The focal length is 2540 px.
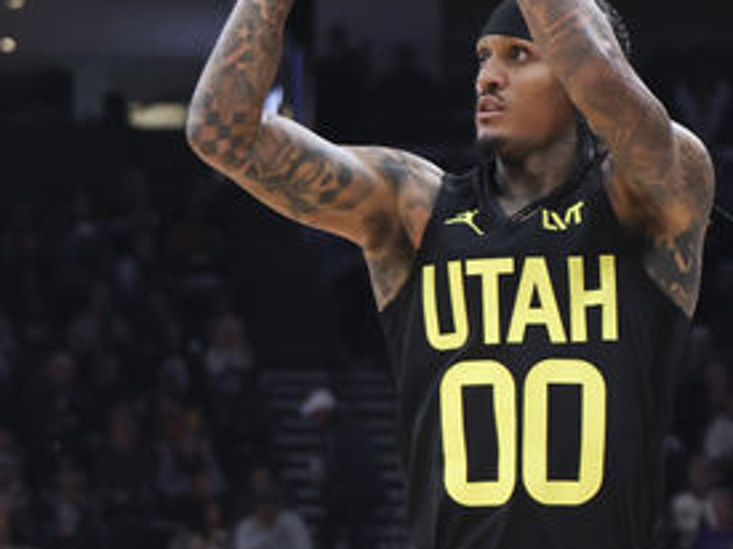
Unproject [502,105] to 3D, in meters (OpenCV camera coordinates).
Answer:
(0.23, -0.29, 4.35)

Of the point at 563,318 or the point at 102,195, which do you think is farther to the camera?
the point at 102,195

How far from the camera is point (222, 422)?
18.1 m

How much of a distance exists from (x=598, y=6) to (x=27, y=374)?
14083mm

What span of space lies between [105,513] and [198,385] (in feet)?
6.64

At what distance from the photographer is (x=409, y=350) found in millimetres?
4331

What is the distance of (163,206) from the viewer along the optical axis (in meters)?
21.6

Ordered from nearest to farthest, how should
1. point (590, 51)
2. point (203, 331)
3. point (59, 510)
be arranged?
point (590, 51) < point (59, 510) < point (203, 331)

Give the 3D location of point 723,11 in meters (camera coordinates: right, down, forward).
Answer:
(3.64, -2.67, 25.76)

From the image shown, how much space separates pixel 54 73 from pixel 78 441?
222 inches

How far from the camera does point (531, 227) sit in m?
4.30

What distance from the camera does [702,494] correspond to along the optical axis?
16.7m

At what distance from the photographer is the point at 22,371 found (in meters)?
18.1

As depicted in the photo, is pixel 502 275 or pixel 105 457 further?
pixel 105 457

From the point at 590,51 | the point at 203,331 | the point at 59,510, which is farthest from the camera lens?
the point at 203,331

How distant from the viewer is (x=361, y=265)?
20.8m

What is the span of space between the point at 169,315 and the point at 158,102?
356 centimetres

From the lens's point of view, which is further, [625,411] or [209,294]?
[209,294]

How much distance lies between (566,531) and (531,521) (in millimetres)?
58

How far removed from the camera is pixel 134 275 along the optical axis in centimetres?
1992

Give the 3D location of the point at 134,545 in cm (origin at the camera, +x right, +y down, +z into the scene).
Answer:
(-147, 172, 1618)

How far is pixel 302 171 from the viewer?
173 inches

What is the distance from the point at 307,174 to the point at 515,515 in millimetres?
712
